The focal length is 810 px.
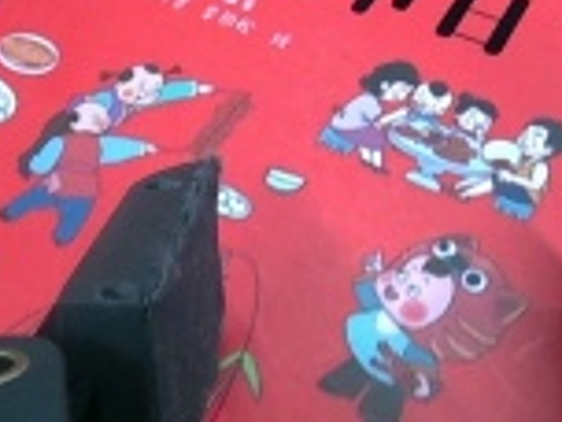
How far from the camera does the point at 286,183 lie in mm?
124

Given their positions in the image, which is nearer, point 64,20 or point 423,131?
point 423,131

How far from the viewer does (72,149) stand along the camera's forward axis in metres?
0.133

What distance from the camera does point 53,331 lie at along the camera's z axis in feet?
0.240

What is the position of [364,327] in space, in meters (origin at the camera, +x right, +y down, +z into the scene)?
(0.012, 0.016, 0.111)

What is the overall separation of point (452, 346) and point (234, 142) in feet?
0.155

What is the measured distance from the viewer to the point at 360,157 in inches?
4.92

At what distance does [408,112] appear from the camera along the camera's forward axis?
0.128 meters

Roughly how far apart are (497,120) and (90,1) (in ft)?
0.256

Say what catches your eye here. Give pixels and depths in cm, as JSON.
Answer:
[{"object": "red picture book", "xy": [164, 101], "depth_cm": 13.6}]

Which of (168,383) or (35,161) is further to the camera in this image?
(35,161)

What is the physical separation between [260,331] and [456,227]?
3.2 cm

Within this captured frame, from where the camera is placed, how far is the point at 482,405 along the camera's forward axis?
0.339 ft

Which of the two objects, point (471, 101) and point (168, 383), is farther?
point (471, 101)

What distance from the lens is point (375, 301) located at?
112mm

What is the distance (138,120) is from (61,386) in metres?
0.074

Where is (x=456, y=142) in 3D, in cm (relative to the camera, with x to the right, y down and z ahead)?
(2.8, -1.1, 12.4)

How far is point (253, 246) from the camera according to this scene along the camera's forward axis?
0.119 metres
